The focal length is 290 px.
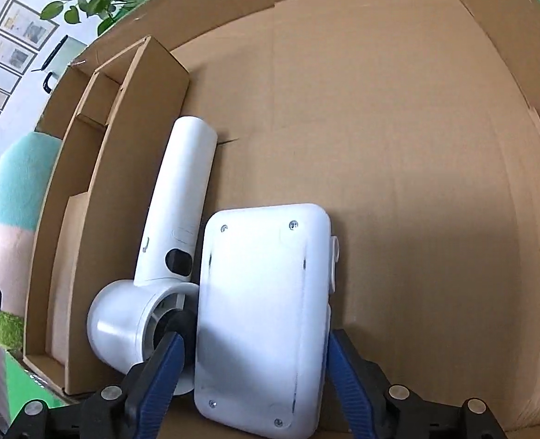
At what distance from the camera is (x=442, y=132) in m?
0.128

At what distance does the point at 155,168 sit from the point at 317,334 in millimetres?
157

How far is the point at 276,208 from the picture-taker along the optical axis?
0.128 m

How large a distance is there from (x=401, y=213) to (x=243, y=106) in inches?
5.09

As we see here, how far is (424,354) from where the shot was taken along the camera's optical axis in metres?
0.104

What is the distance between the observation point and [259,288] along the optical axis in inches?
4.64

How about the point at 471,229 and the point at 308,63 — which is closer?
the point at 471,229

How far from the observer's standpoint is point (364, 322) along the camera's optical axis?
121mm

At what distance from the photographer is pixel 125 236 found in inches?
6.42

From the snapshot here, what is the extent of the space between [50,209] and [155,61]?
14.9 centimetres

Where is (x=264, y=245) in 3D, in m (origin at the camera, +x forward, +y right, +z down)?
(0.124, -0.002, 0.011)

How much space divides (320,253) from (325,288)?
0.047ft

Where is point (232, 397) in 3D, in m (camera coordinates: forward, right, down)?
(0.108, -0.016, 0.079)

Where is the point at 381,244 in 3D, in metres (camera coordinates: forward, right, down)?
(0.128, 0.053, 0.011)

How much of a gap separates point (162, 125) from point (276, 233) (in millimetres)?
140

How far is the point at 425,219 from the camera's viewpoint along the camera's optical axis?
0.400 feet

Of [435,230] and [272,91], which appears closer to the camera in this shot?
[435,230]

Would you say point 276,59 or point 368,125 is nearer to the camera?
point 368,125

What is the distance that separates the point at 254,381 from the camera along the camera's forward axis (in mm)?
106

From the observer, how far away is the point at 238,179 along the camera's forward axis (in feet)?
0.572

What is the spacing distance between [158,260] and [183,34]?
0.272m

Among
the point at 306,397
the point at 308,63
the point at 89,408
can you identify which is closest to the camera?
the point at 89,408

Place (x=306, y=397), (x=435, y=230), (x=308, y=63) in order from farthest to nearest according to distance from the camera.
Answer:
(x=308, y=63), (x=435, y=230), (x=306, y=397)
